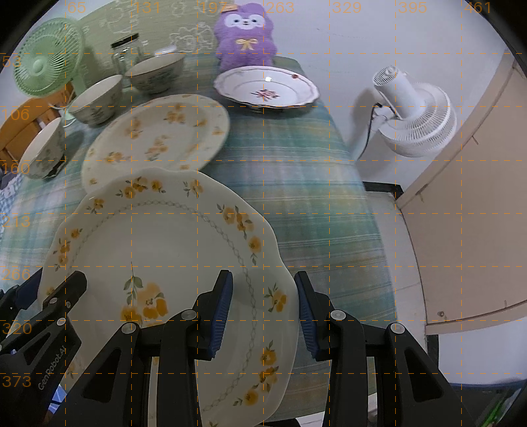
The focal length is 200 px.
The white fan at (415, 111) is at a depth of 379 millimeters.
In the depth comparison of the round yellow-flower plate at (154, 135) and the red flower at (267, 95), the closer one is the round yellow-flower plate.
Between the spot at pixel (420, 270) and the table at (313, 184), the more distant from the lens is the spot at pixel (420, 270).
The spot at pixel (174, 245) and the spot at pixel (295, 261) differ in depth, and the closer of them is the spot at pixel (174, 245).
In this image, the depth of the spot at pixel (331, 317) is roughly 75 millimeters.
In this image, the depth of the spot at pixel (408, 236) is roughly 1045 millimeters.
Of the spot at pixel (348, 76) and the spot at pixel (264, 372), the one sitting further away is the spot at pixel (348, 76).
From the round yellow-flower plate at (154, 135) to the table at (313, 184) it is 230 millimeters.
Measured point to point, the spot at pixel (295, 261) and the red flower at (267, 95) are 287 millimeters apart.
